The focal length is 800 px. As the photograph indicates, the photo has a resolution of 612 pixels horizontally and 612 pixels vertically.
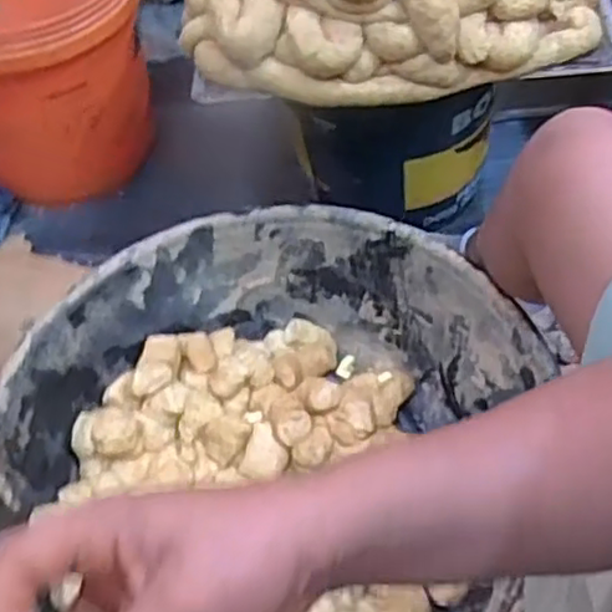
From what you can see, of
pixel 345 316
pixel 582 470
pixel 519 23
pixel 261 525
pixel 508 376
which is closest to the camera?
pixel 261 525

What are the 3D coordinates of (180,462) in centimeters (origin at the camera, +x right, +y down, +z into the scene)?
(-12.7, 15.9, 86.3)

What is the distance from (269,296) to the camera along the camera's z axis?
0.968 m

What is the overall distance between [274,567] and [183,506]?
4.1 cm

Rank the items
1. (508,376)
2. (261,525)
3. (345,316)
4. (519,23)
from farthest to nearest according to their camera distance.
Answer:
(345,316) > (508,376) > (519,23) > (261,525)

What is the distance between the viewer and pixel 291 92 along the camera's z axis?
78.7cm

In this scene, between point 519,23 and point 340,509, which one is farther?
point 519,23

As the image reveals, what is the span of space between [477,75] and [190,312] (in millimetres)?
429

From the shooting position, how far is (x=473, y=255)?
2.716 feet

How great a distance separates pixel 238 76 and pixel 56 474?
0.442 m

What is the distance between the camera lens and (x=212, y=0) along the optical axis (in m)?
0.802

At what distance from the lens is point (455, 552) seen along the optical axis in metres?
0.345

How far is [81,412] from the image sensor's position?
892 mm

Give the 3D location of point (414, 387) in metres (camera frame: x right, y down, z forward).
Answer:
(0.126, 0.092, 0.923)

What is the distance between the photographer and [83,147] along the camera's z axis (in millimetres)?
1111

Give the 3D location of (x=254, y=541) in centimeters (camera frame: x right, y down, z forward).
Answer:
(-1.8, 8.5, 30.5)

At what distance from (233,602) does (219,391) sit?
1.980 feet

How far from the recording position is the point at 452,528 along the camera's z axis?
0.343 m

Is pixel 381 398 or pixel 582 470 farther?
pixel 381 398

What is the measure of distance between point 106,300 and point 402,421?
0.355 m

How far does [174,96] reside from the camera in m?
1.257

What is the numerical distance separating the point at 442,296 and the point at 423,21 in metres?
0.306

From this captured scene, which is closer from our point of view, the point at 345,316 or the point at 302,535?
the point at 302,535
